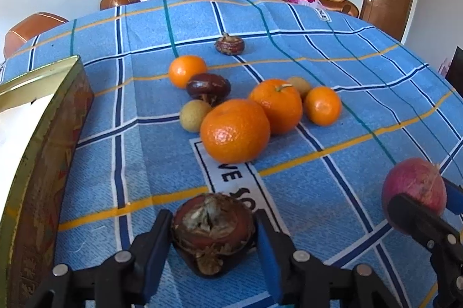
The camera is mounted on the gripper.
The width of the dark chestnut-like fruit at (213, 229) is 4 cm.
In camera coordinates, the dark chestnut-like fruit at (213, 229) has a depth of 10 cm.
